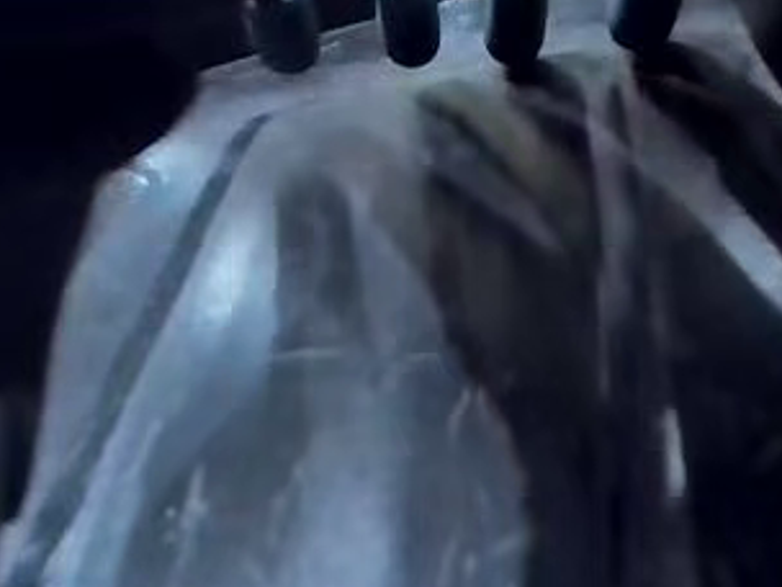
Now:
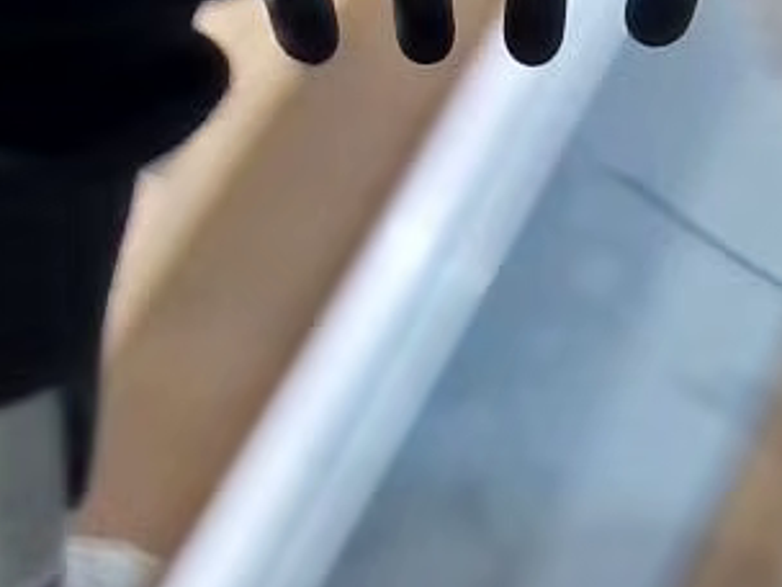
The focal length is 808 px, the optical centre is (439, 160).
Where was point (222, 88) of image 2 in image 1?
on the gripper
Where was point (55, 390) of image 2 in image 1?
on the gripper
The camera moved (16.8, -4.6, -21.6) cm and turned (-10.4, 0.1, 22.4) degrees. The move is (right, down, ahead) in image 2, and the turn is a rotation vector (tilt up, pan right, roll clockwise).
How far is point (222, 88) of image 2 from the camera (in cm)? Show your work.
Match in image 1: it moves with the camera, so can't triangulate
Depth: about 6.6 cm
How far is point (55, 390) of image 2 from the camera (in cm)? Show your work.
Match in image 1: it moves with the camera, so can't triangulate
Depth: about 6.8 cm
